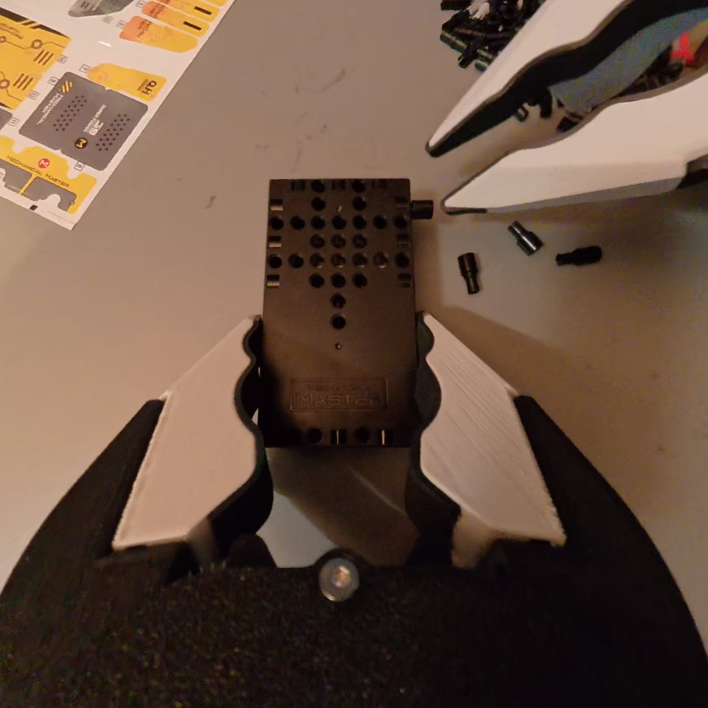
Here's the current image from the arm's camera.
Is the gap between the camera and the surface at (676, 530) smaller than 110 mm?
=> Nope
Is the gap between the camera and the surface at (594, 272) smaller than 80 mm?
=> Nope
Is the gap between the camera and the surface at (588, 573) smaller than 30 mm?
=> Nope
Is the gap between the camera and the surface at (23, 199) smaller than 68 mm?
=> Nope
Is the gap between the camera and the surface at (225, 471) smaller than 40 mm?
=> Nope
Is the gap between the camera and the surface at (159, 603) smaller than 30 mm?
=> Nope
